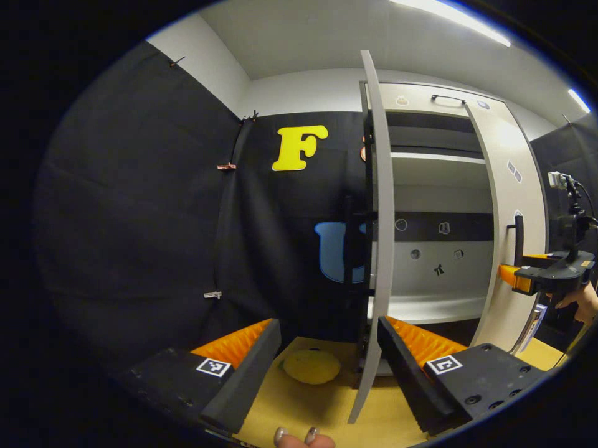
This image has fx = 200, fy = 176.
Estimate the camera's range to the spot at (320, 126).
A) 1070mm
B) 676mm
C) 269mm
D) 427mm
A
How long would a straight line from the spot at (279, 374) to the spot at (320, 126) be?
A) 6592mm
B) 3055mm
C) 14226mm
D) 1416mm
D
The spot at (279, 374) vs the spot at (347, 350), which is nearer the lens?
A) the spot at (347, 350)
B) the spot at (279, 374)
B
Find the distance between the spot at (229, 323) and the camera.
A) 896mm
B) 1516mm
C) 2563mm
A
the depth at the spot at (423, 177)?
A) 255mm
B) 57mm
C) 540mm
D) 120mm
C
